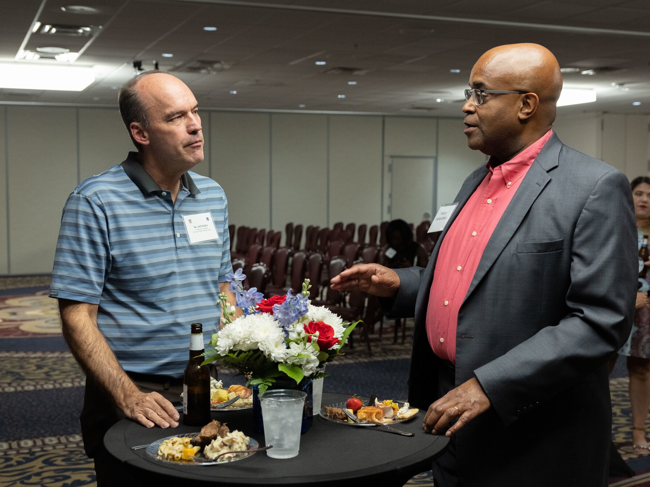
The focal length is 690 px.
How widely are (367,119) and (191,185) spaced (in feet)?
52.2

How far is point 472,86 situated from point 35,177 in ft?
48.4

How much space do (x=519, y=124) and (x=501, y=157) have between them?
0.14m

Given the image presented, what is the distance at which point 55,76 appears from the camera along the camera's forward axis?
10.8 meters

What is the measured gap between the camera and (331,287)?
2021mm

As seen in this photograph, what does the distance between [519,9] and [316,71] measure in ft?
14.7

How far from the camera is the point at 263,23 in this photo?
7.64 meters

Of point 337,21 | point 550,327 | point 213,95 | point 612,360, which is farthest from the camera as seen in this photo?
point 213,95

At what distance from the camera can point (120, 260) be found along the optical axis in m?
2.09

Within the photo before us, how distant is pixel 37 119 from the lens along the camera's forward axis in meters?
15.0

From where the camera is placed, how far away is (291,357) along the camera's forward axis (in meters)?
1.59

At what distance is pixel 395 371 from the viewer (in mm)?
6522

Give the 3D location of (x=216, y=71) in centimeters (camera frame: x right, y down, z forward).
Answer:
(-172, -275, 1092)

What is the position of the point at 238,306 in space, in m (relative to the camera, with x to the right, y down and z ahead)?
(-0.22, 0.16, 1.77)

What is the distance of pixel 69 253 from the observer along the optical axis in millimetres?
2025

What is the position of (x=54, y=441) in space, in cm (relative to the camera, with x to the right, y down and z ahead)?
(-181, 133, 459)

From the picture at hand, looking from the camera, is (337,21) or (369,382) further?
(337,21)

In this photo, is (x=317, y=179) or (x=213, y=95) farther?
(x=317, y=179)

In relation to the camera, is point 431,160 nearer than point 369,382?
No

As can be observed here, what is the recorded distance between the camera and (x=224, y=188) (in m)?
16.8

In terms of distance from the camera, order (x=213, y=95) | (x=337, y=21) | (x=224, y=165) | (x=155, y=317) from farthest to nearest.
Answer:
1. (x=224, y=165)
2. (x=213, y=95)
3. (x=337, y=21)
4. (x=155, y=317)

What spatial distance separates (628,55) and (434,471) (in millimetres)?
8993

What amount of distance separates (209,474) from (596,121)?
59.1ft
